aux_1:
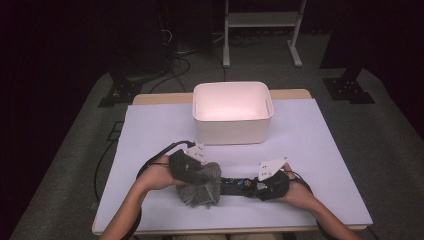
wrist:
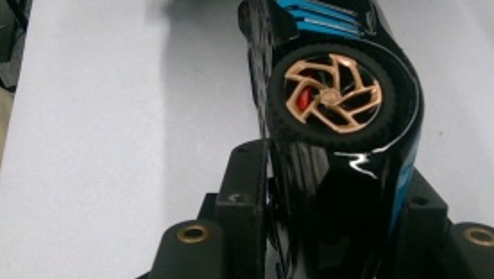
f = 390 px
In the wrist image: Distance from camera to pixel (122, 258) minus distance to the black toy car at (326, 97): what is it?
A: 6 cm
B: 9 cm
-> A
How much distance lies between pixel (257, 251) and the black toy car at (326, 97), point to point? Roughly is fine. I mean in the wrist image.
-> 3 cm
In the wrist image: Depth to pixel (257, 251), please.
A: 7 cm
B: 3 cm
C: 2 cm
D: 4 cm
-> A
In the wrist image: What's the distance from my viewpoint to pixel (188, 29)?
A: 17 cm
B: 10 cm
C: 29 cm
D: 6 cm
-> A
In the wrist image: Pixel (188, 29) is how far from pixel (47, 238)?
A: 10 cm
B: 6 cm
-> A
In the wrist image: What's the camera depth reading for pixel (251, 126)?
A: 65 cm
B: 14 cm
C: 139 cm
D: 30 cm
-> B
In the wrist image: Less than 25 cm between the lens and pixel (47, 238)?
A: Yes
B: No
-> A
